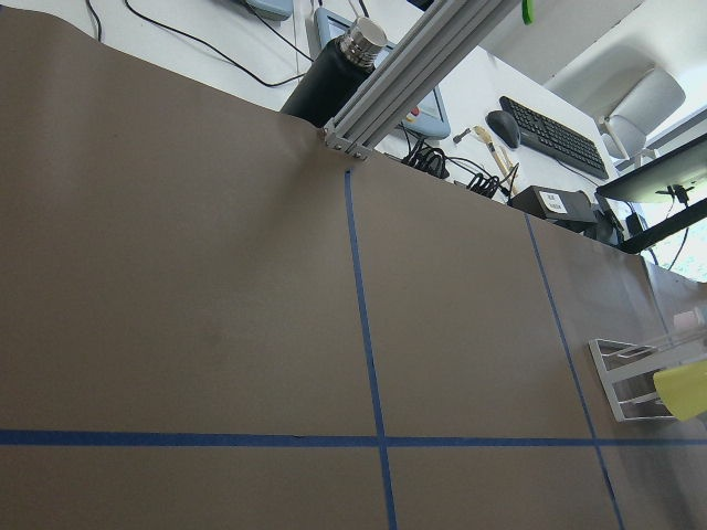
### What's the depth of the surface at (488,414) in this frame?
about 63.1 centimetres

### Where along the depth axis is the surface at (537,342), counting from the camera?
about 76.1 centimetres

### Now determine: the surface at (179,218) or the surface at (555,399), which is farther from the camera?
the surface at (555,399)

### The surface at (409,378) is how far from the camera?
about 57.9 centimetres

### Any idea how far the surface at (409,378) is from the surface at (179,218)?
about 30.0 centimetres

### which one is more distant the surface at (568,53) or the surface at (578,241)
the surface at (568,53)

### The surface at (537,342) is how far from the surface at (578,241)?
about 33.6 centimetres

